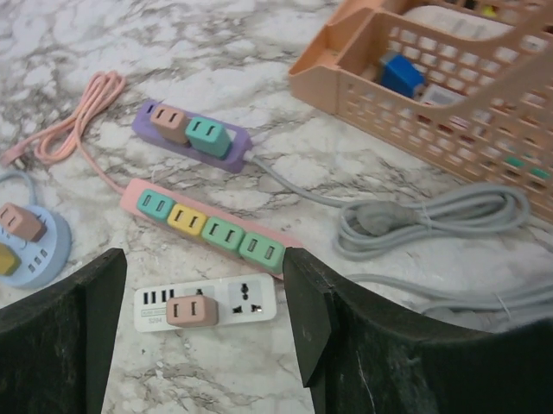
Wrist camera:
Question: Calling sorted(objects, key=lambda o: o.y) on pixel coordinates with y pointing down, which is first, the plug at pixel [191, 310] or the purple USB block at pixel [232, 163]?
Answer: The purple USB block.

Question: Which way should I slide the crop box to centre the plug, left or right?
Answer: Left.

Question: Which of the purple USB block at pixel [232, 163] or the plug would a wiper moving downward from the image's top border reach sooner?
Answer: The purple USB block.

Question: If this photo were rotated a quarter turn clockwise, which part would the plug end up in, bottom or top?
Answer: Top.

